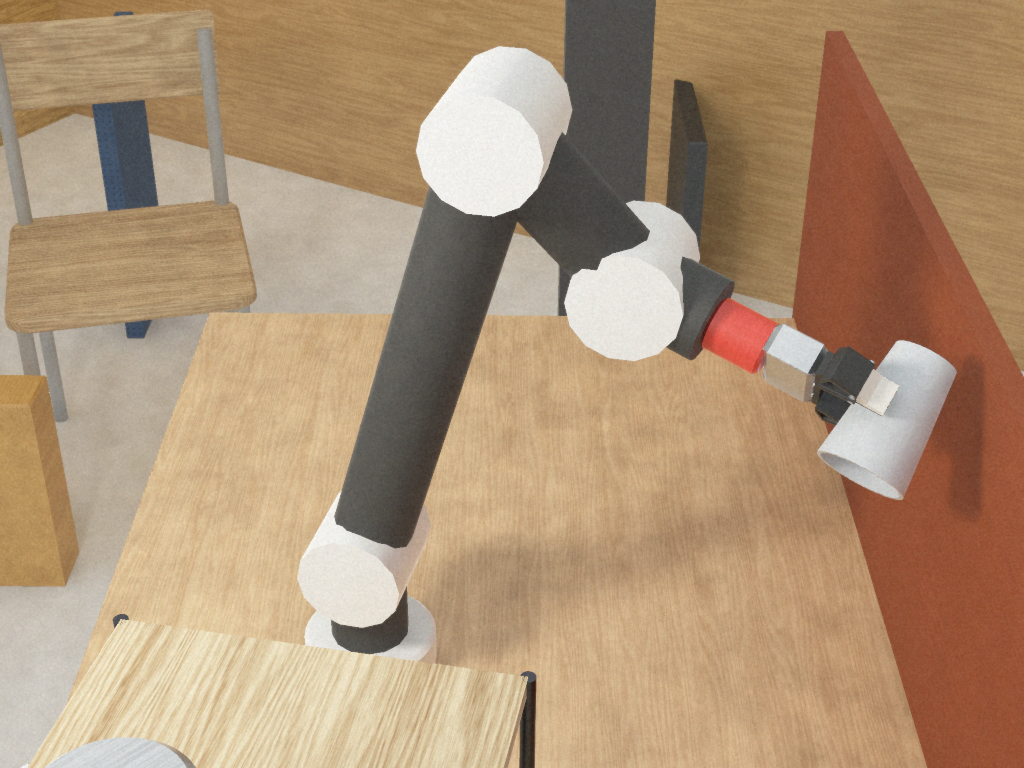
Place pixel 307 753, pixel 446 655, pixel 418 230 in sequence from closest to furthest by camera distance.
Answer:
pixel 307 753, pixel 418 230, pixel 446 655

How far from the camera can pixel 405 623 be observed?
1355 millimetres

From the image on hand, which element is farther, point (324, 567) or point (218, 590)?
point (218, 590)

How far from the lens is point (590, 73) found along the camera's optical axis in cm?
197.3

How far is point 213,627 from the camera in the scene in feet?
4.671

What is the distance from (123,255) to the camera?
2.837m

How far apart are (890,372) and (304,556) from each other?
1.663 feet

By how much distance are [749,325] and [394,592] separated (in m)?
0.379

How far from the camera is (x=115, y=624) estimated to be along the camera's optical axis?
80.2cm

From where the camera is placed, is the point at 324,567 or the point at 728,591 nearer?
the point at 324,567

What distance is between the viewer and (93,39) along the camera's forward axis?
2802mm

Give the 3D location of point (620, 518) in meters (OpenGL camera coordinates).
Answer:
(0.113, -0.140, -1.570)

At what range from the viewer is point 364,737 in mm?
732

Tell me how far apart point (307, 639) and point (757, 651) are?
1.355 feet

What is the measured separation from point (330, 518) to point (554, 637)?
0.837 ft

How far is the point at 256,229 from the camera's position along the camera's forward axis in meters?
3.963

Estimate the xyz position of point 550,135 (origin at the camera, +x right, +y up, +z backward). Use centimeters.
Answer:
(2.7, 17.4, -105.7)

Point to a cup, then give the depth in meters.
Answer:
(894, 430), 1.096 meters
